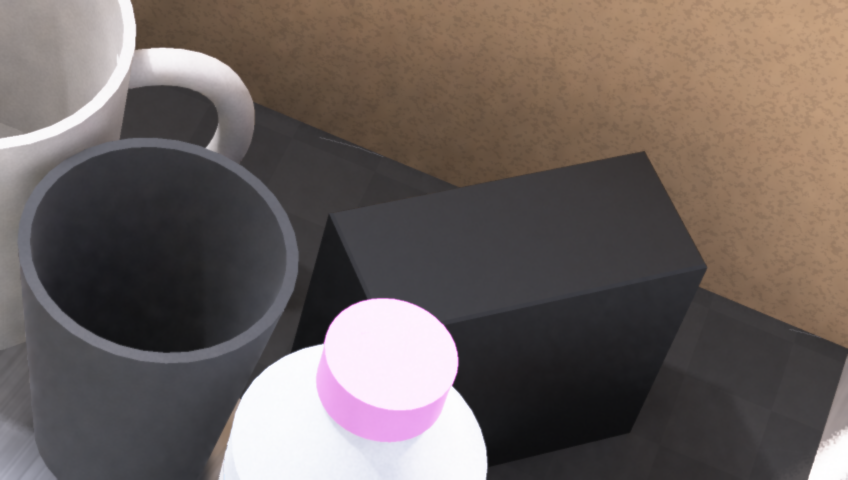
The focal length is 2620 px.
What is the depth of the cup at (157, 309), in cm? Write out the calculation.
Real size ≈ 6.4 cm
Opposite edges: (23, 309), (284, 309)
Size in the image = 284 − 23 = 261 px
Distance from the camera = focal length × real size / size in the image = 2620 × 6.4 / 261 = 64.2 cm
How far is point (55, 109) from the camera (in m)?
0.744
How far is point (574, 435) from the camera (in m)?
0.729
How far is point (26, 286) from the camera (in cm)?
63.5
